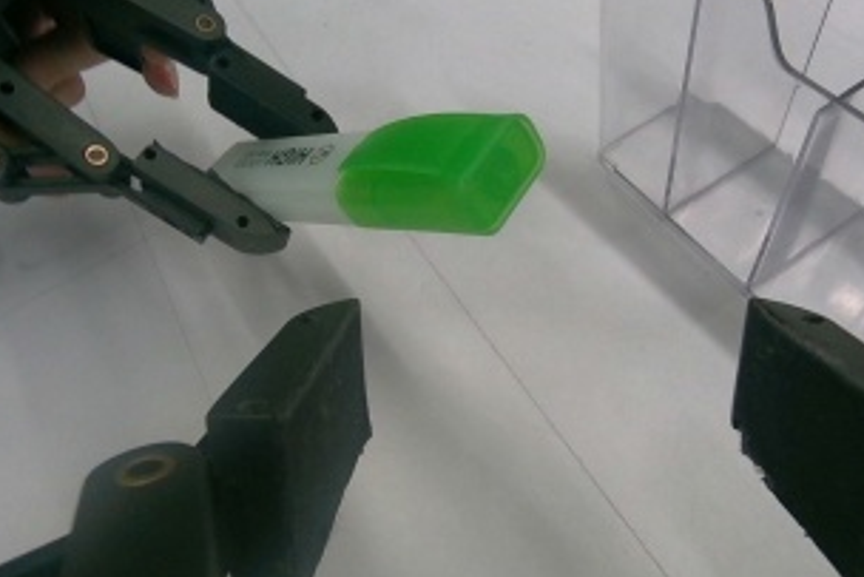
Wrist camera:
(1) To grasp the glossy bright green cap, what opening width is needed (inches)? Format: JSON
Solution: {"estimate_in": 0.9}
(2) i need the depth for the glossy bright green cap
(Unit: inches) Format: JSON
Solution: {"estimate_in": 4.5}
